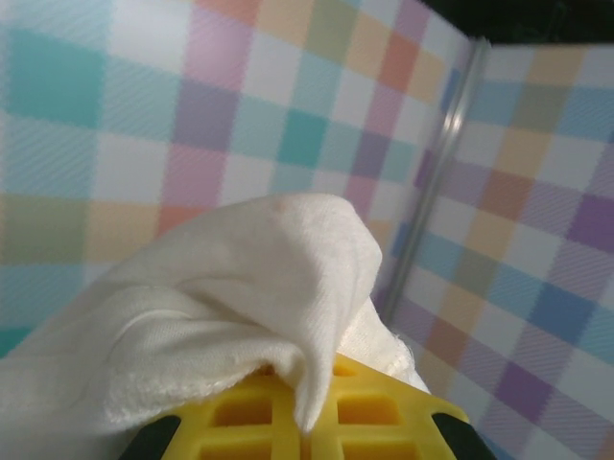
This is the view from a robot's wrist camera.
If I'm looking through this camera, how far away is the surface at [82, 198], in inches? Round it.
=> approximately 18 in
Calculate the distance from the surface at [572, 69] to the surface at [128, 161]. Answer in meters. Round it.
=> approximately 0.77 m
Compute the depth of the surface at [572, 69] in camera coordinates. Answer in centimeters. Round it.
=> approximately 68 cm
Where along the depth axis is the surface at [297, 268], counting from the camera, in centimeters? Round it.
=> approximately 8 cm
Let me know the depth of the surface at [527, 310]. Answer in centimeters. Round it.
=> approximately 73 cm
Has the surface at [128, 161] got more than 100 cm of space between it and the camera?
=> no
